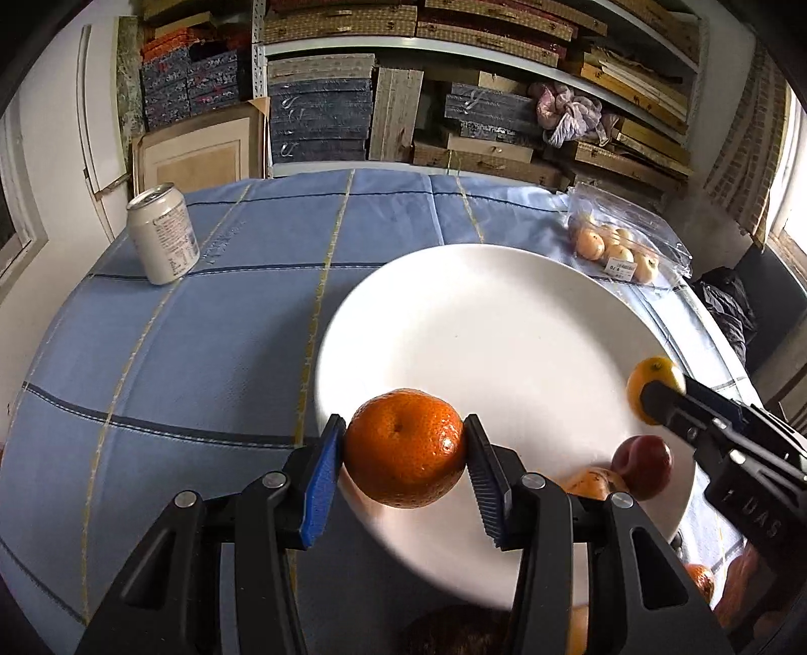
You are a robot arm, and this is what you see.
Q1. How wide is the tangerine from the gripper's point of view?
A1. about 4.4 cm

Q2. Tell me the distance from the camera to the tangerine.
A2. about 9.8 cm

